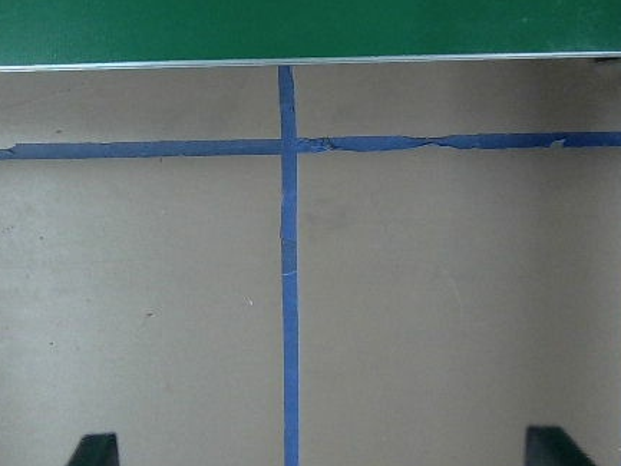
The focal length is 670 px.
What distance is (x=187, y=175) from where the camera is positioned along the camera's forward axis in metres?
0.43

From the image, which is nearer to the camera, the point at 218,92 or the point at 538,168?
the point at 218,92

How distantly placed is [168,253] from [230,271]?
42mm

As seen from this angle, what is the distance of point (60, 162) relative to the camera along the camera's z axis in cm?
41.6

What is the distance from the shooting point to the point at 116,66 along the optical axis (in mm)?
339

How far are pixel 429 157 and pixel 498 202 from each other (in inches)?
2.22

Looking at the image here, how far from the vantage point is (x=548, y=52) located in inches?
14.28

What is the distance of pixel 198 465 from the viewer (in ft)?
1.51

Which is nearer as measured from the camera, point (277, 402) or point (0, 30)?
point (0, 30)

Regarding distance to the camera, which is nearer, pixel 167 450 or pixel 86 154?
pixel 86 154

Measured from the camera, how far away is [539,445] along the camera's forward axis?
0.466 feet

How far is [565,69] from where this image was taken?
0.44 metres

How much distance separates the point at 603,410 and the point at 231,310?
270mm

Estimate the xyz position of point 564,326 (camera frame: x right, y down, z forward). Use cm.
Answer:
(17.3, 6.4, 47.1)

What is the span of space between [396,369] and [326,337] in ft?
0.18

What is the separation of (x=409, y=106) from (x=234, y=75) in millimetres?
115

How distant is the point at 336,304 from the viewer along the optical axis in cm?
45.1

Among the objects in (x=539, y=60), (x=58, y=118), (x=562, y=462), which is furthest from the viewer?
(x=539, y=60)

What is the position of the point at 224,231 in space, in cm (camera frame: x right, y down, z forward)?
(-5.7, -0.1, 43.5)

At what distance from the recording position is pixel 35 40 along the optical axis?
0.33 metres

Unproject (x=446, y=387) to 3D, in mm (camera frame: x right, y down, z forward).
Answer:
(93, 106, 469)

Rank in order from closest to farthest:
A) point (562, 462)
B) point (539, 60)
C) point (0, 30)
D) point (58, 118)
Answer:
point (562, 462)
point (0, 30)
point (58, 118)
point (539, 60)

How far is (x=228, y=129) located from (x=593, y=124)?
0.24 m
